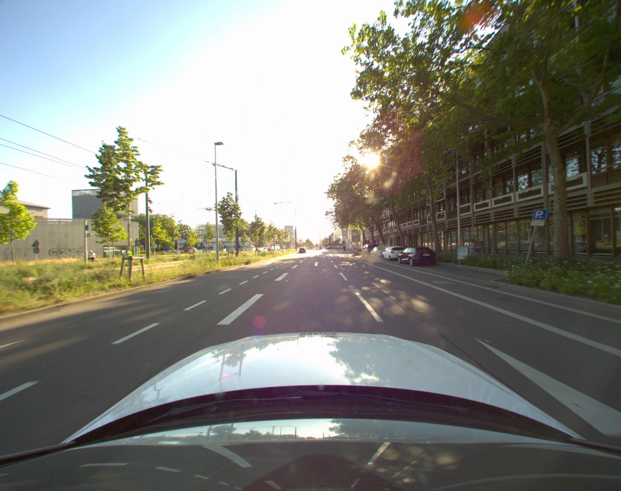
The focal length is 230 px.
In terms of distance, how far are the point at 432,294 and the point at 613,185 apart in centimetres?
1414

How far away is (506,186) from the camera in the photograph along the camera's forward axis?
21.1 m

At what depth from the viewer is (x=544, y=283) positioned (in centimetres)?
750

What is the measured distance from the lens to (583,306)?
5762 millimetres

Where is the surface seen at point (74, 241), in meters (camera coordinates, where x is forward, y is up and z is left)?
(36.66, 0.48, 37.96)

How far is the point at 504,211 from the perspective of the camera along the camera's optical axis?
69.1 ft

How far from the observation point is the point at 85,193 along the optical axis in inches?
1759

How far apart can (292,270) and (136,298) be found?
8869mm

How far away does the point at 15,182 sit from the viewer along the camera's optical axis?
2511 centimetres

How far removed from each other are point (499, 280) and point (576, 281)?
2.54m

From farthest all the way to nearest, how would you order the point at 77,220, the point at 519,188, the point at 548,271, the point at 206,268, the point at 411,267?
1. the point at 77,220
2. the point at 519,188
3. the point at 411,267
4. the point at 206,268
5. the point at 548,271

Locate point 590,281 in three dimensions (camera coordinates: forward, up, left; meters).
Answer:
(6.75, -1.06, -8.01)

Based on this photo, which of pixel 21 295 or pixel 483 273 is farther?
pixel 483 273

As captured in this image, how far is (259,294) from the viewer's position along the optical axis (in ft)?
24.3

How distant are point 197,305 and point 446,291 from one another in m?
7.67

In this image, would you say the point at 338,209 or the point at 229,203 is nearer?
the point at 229,203

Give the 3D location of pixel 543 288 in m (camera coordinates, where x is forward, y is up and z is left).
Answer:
(7.65, -1.44, -7.53)

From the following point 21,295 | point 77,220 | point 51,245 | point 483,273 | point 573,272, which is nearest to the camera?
point 21,295

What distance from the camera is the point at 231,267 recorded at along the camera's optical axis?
653 inches

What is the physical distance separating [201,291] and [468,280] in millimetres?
10873

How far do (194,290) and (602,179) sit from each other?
22.7 metres

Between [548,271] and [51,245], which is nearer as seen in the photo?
[548,271]

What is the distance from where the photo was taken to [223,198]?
65.6 ft
